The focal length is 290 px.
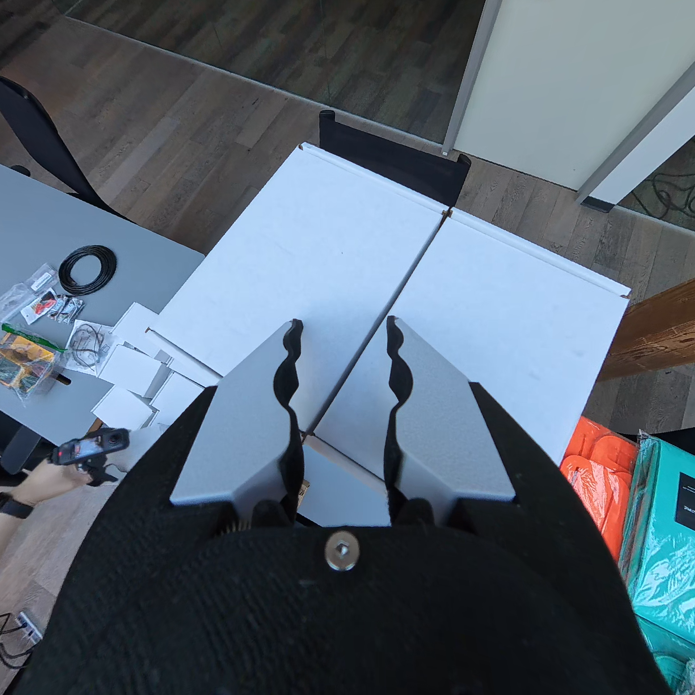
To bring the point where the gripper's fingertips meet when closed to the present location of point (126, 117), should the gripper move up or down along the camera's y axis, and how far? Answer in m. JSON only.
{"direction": "up", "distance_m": 1.823}

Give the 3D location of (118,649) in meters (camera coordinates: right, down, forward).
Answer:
(-0.031, 0.041, 0.040)

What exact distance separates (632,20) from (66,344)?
262.8cm

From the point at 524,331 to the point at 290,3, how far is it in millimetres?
4064

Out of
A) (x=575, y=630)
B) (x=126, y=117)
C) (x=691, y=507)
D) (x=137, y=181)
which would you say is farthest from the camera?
(x=126, y=117)

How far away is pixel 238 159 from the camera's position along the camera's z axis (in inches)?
85.22

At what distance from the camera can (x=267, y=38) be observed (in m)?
2.537

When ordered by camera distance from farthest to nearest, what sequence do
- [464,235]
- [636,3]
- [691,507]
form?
1. [636,3]
2. [691,507]
3. [464,235]

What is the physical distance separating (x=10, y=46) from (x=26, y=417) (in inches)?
154.73

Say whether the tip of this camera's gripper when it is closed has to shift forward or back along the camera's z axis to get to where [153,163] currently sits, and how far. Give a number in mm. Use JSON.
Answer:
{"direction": "forward", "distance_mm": 2028}

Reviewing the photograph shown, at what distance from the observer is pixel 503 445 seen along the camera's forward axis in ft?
0.240

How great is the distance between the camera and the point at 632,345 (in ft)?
3.217

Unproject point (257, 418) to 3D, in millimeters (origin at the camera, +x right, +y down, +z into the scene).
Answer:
(-25, 20, 81)

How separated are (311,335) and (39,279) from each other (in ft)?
4.682

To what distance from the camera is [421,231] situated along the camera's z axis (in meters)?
0.168

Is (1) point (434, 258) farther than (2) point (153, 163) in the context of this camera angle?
No

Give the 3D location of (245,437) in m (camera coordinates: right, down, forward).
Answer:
(-0.026, 0.023, 0.075)

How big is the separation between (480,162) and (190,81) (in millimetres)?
2440

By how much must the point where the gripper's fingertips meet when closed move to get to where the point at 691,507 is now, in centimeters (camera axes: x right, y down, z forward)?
(72.8, 35.2, 46.3)

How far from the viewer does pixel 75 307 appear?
3.319 feet

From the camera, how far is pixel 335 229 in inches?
6.67

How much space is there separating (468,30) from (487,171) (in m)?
1.520

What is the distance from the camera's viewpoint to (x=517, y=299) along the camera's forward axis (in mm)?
157

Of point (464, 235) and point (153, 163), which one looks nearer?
point (464, 235)

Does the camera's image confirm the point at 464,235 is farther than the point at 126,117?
No

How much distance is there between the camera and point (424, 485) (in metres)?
0.067

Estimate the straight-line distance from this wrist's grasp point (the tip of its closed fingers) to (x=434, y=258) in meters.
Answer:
0.063
